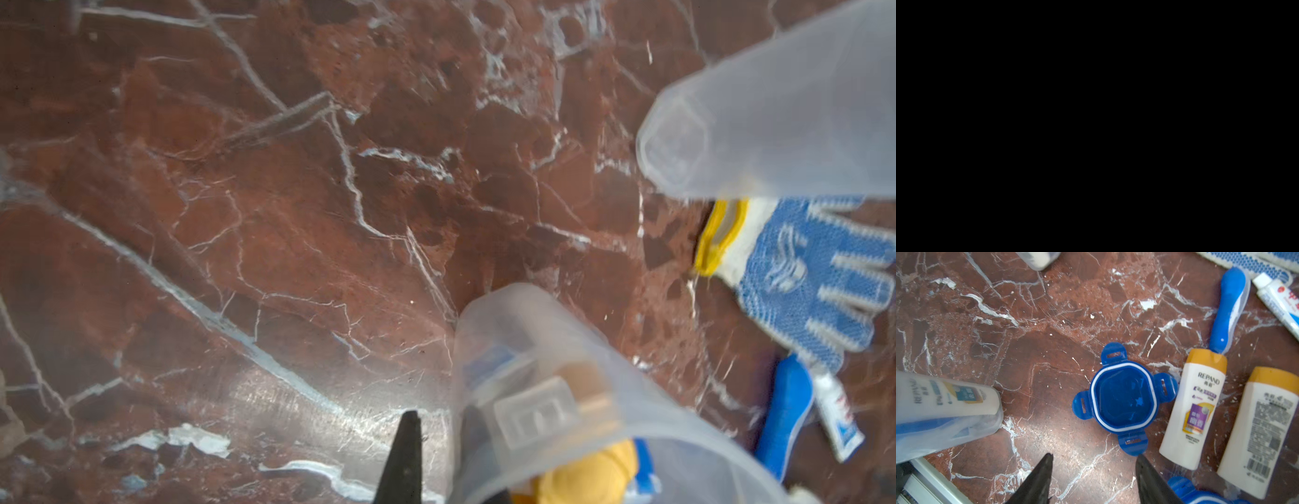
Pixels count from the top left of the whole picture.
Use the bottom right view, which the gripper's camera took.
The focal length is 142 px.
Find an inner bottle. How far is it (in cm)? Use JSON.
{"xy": [950, 396], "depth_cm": 14.0}
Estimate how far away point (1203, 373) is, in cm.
15.1
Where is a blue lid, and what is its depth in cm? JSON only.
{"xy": [1125, 393], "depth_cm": 18.2}
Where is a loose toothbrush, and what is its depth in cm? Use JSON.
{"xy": [1229, 313], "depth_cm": 16.6}
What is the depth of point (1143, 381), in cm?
18.0
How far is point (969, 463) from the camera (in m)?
0.199
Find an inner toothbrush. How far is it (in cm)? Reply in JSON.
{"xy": [935, 425], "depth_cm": 12.2}
